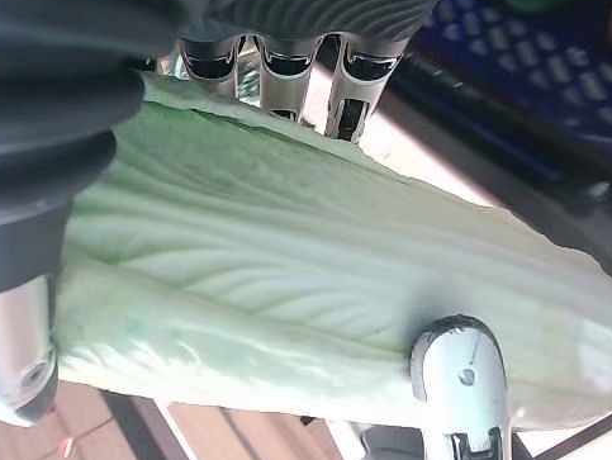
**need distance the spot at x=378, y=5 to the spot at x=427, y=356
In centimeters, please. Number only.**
8

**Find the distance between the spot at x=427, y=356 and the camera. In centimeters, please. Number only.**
11

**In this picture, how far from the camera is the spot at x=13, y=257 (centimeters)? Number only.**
6

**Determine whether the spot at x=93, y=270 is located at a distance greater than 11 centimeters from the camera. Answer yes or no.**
no

